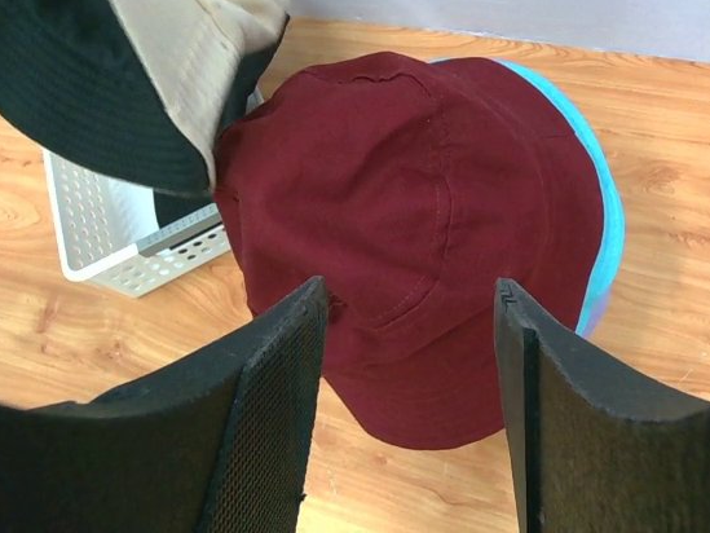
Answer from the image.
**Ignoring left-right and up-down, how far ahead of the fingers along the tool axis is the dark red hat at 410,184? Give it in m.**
0.088 m

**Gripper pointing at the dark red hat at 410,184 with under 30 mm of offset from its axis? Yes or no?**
no

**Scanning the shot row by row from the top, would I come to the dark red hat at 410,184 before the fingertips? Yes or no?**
yes

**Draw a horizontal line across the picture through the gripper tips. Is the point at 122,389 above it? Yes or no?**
no

